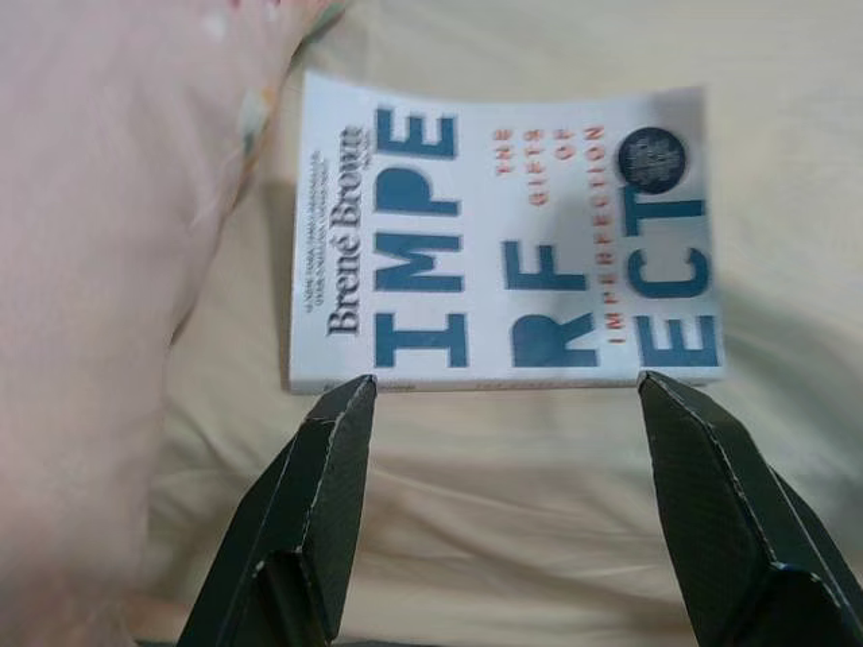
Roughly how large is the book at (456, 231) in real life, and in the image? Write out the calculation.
Real span ≈ 18.9 cm
Edges: (294, 231), (709, 231)
Span in pixels = 709 - 294 = 415 px
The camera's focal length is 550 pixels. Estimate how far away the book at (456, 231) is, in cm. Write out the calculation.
Distance = focal length · real span / span in pixels = 550 · 18.9 / 415 = 25.0 cm
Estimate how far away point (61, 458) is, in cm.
12.9
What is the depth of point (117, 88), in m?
0.17
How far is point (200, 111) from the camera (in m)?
0.20
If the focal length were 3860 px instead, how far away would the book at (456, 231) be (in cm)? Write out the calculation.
Distance = focal length · real span / span in pixels = 3860 · 18.9 / 415 = 175.8 cm
